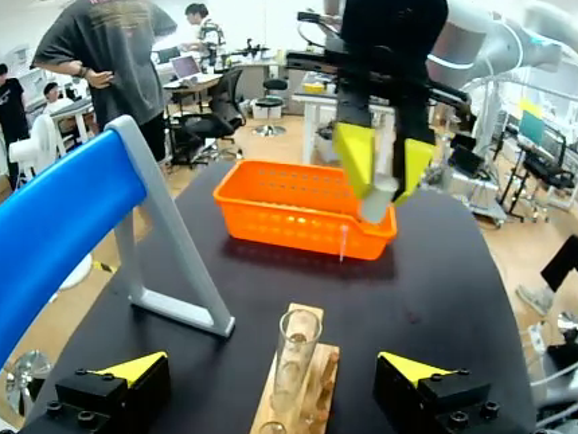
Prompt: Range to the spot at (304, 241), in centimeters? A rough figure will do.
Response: Around 46 centimeters.

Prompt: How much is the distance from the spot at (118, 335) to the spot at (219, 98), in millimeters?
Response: 2217 millimeters

